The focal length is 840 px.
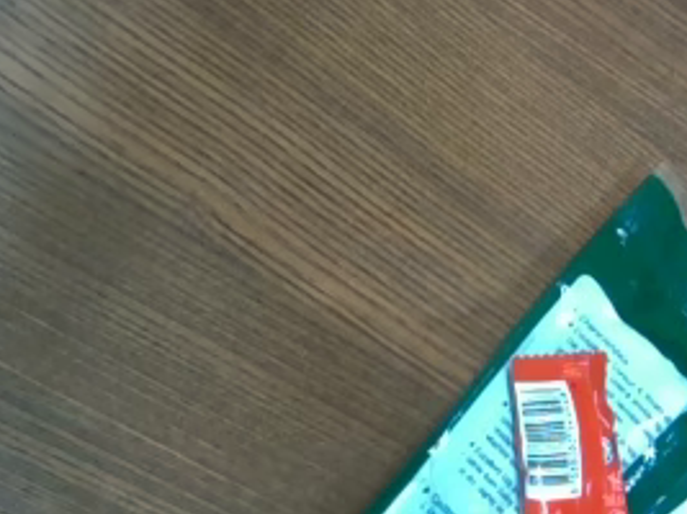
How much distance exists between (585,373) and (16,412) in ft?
0.512

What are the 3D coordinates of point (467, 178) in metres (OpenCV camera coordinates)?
(0.035, -0.023, 0.253)

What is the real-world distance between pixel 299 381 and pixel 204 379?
0.027 metres

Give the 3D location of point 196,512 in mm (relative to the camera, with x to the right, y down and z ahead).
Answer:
(-41, 71, 223)

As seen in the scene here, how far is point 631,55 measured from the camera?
272 millimetres

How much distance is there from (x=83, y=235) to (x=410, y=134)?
0.097 meters

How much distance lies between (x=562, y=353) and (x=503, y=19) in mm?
100

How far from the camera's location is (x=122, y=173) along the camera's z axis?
22.3 cm

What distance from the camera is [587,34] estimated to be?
26.8cm

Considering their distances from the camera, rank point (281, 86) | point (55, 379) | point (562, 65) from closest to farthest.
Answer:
1. point (55, 379)
2. point (281, 86)
3. point (562, 65)

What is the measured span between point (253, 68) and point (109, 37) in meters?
0.040

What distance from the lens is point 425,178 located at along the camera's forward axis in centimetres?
24.9

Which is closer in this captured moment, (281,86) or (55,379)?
(55,379)

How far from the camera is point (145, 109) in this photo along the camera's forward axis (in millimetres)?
226

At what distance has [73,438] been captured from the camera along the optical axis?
215mm

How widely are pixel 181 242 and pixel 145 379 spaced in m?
0.038

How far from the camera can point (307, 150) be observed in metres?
0.239

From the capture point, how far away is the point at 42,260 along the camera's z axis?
0.215m

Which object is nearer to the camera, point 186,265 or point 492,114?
point 186,265

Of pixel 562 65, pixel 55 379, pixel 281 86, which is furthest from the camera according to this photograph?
pixel 562 65

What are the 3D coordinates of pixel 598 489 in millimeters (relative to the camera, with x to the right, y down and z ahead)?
(69, 64, 230)

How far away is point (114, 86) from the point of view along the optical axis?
22.4cm
